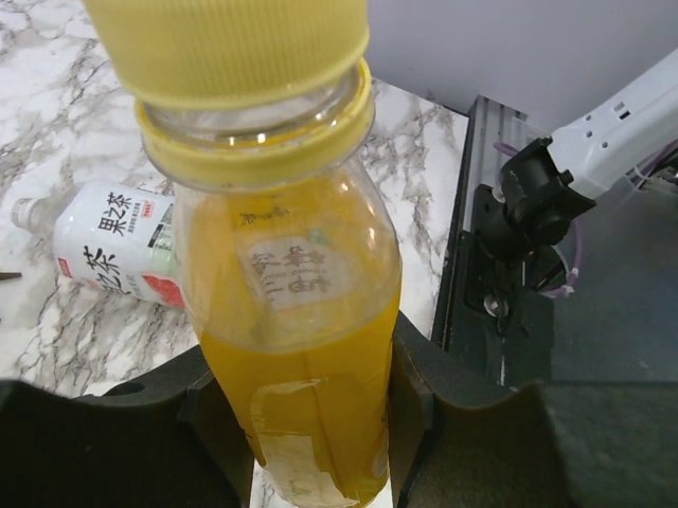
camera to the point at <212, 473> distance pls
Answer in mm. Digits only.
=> 81
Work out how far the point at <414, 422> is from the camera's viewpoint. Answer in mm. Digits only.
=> 76
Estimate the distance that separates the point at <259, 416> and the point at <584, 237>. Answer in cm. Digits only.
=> 61.5
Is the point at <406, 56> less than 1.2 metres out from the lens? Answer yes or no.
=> Yes
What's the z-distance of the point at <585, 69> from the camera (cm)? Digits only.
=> 61.5
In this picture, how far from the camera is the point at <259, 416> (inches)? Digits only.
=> 3.5
